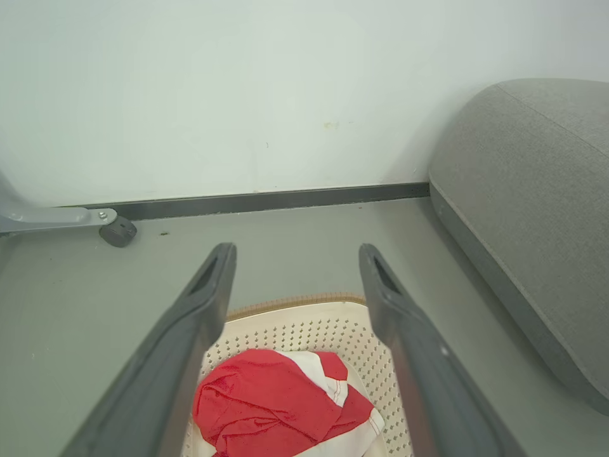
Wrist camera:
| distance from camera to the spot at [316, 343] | 440 mm |
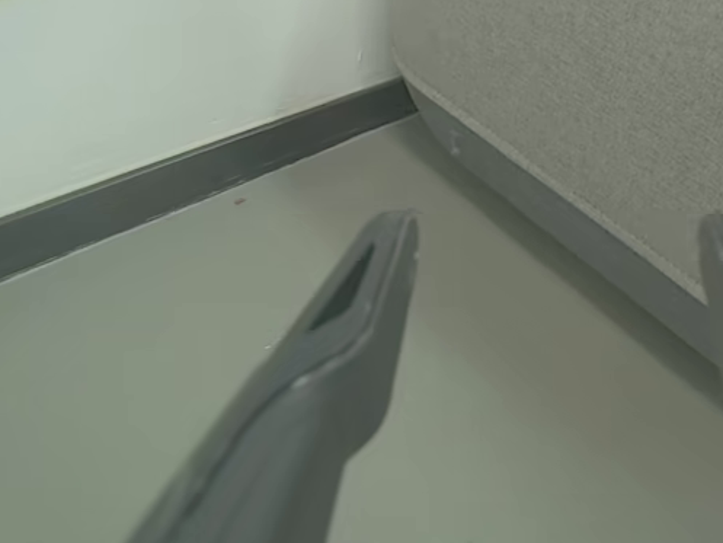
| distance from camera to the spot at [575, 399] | 485 mm |
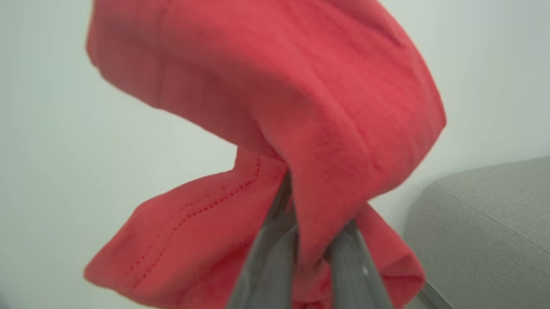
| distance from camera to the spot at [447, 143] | 674 mm |
